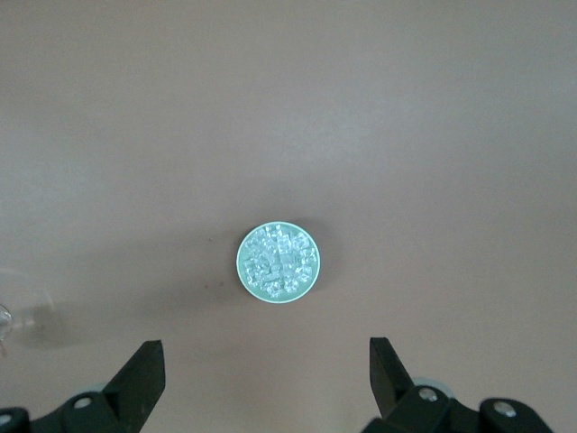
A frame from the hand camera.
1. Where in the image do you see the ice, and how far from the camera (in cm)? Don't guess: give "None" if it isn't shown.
(277, 263), 58.0 cm
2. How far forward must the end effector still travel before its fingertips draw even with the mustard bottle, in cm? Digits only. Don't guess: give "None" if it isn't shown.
None
